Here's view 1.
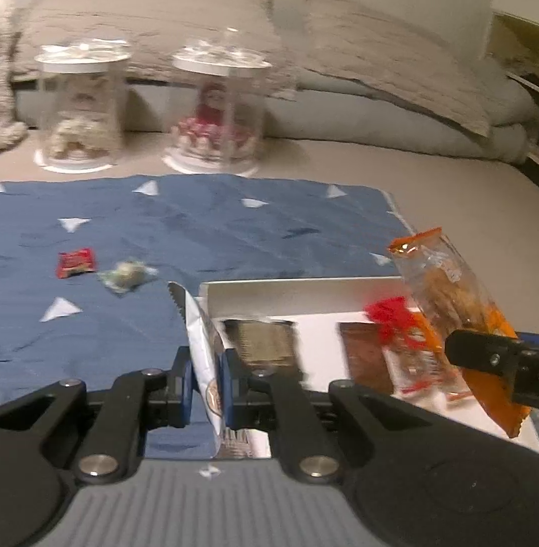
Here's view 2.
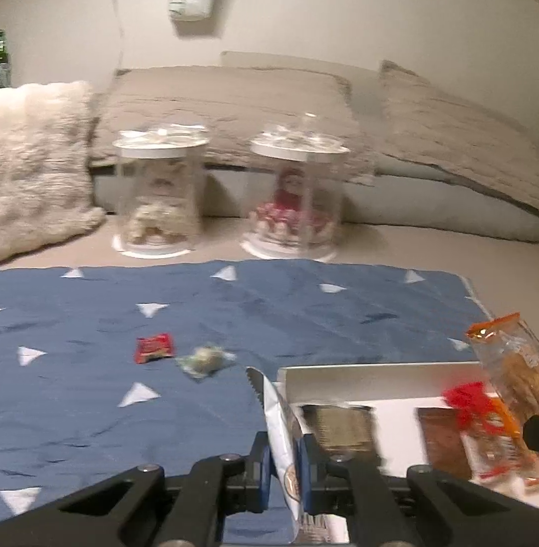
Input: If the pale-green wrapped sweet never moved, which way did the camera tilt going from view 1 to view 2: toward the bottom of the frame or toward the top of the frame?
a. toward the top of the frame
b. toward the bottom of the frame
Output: a
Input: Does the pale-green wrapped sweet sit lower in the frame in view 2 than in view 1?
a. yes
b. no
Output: a
